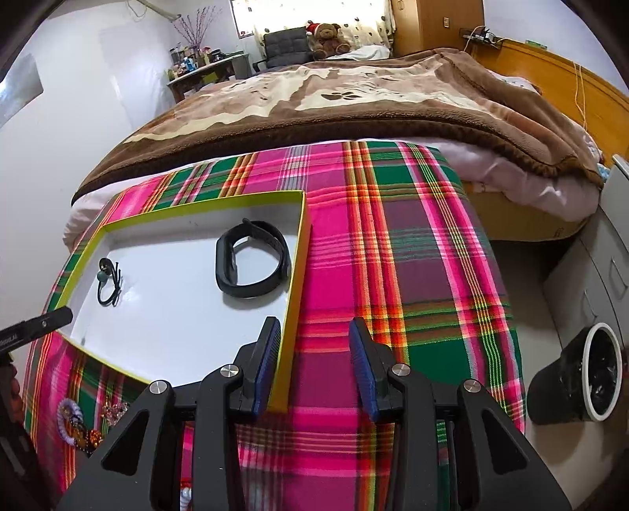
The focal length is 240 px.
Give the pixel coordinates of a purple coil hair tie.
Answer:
[71,419]

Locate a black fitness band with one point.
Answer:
(252,261)

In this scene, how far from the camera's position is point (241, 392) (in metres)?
0.072

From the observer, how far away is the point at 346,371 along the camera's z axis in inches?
4.92

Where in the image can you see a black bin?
[582,377]

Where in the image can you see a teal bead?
[102, 276]

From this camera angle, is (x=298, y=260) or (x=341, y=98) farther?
(x=341, y=98)

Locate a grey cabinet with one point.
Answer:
(605, 256)

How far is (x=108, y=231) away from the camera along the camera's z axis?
8.89 inches

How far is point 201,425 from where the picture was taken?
52mm

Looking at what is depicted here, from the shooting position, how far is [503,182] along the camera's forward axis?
0.350m

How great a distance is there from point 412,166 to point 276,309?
196mm

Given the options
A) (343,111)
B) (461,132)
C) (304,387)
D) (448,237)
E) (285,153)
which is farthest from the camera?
(343,111)

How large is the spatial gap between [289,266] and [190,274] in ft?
0.291

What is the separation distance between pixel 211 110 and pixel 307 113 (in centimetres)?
49.7

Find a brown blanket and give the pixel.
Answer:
[334, 102]

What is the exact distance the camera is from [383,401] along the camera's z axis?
0.068 m

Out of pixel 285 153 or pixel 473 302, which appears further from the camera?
pixel 285 153

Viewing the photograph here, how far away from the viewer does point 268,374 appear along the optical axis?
86 mm

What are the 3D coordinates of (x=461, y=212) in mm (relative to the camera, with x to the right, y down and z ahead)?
(128, -44, 178)

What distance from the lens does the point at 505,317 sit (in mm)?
121

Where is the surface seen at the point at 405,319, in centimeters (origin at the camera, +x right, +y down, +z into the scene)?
(5.6, 3.4, 13.7)

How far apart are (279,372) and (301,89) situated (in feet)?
3.370
